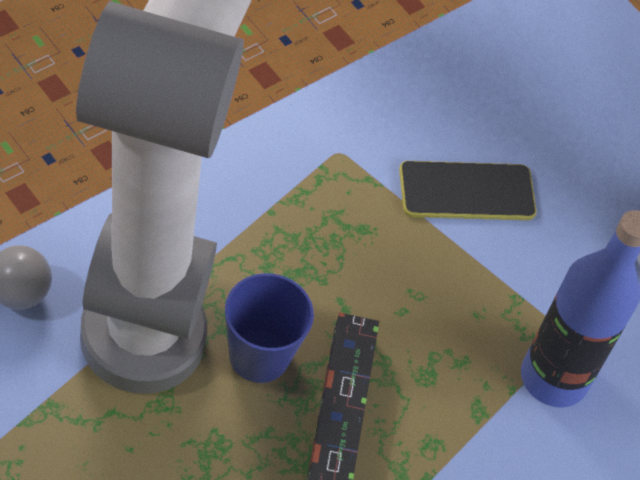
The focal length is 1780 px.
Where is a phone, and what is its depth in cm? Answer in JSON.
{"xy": [467, 190], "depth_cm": 201.3}
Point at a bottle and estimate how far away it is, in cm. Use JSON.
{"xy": [585, 319], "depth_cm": 174.1}
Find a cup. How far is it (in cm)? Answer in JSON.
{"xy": [266, 324], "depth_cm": 187.3}
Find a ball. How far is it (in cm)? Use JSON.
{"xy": [23, 277], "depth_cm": 181.0}
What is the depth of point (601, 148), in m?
2.08
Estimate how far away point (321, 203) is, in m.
1.99
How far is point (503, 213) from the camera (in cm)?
200.3
